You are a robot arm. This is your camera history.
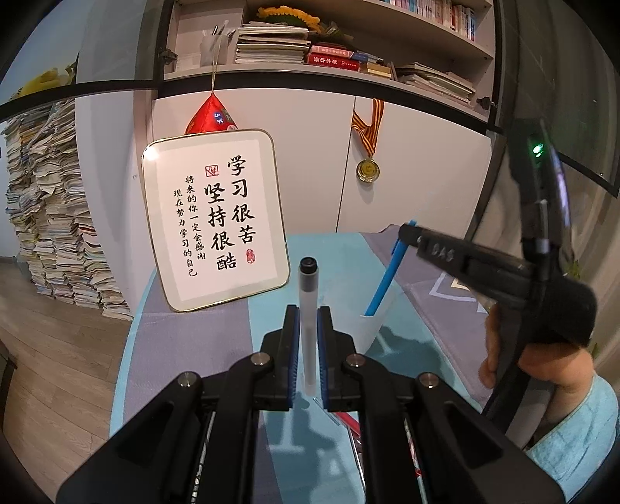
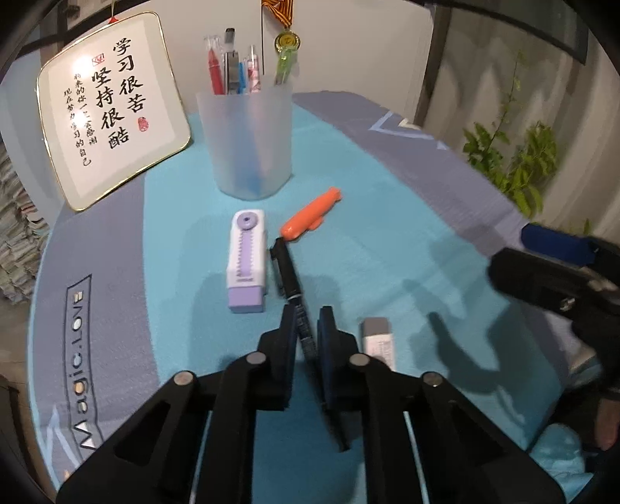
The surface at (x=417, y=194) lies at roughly 21.5 centimeters from the camera.
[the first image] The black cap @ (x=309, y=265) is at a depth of 10.5 centimeters.
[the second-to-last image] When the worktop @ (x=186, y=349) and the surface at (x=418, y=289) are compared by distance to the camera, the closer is the worktop @ (x=186, y=349).
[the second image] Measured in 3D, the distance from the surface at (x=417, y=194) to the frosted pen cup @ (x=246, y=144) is 16.5 centimeters.
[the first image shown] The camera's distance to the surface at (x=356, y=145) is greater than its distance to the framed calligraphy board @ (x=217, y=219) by 26.6 centimeters.
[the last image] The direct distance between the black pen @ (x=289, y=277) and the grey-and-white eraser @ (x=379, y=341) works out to 6.5 centimeters.
